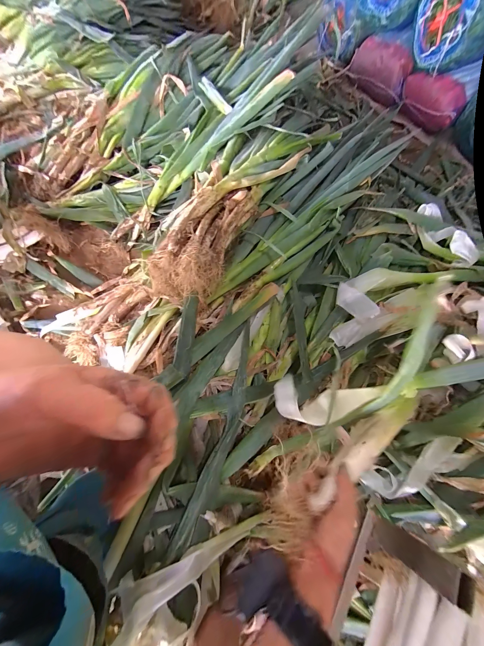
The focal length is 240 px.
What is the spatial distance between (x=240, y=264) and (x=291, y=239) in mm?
143

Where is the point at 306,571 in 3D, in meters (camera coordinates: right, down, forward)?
(0.076, 0.293, 0.289)

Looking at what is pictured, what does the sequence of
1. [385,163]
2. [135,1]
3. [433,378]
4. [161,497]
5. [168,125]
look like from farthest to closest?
[135,1]
[168,125]
[385,163]
[161,497]
[433,378]

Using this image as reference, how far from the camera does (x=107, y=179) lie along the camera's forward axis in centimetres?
83.1

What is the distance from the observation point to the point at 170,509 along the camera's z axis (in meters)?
0.545

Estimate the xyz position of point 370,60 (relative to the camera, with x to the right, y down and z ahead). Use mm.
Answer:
(556, -1140, 1062)

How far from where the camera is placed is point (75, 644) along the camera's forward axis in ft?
0.659

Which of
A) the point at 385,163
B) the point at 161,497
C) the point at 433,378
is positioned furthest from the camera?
the point at 385,163

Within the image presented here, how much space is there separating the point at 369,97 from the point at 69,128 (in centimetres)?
120.8

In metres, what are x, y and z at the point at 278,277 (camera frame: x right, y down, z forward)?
(0.091, -0.115, 0.614)

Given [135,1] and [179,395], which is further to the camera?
[135,1]

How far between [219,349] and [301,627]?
45.6 cm

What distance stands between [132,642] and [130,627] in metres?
0.036

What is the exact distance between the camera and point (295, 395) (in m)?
0.452

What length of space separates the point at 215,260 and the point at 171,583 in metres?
0.641

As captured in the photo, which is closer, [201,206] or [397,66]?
[201,206]

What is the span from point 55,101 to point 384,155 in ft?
3.753

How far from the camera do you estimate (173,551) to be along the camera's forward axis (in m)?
0.474

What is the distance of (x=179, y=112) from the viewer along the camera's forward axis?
76.5cm

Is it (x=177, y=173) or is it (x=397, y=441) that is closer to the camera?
(x=397, y=441)

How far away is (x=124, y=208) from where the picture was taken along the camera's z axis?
833 mm

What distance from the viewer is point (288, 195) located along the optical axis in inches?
25.88

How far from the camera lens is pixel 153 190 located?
77.9 centimetres
